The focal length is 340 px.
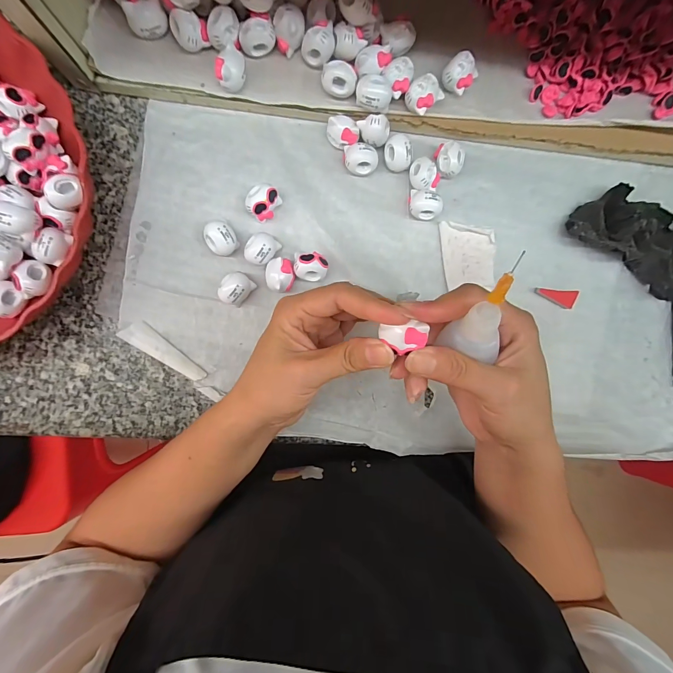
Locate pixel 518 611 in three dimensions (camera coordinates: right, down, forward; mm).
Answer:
(101, 152, 191)

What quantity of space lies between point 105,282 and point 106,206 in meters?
0.06

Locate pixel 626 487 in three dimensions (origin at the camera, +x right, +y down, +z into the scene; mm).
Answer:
(1197, 624, 1423)

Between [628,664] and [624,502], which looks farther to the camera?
[624,502]

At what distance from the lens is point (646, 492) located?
4.444ft

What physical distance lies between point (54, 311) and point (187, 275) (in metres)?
0.10

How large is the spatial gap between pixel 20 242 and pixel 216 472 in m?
0.21

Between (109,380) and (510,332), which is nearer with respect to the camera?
(510,332)

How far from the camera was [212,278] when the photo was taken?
271mm

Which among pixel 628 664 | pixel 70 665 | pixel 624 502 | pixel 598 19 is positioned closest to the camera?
pixel 70 665

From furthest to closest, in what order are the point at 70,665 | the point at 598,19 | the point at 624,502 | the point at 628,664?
the point at 624,502
the point at 598,19
the point at 628,664
the point at 70,665

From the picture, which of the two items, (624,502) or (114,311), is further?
(624,502)

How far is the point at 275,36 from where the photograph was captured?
24.4 centimetres

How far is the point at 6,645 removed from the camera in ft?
0.57

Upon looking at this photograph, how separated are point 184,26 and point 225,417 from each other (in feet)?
0.86

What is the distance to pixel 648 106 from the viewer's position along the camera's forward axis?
0.912 feet

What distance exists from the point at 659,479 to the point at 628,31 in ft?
4.99

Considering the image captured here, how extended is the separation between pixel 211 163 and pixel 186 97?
0.05 metres

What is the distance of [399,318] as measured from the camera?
168 mm

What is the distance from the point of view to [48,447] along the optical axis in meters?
0.52

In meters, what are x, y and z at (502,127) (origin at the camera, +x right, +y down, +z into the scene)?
(0.130, -0.163, 0.270)

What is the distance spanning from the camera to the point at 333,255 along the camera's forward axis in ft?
0.90

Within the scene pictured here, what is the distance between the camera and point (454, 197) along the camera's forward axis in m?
0.28
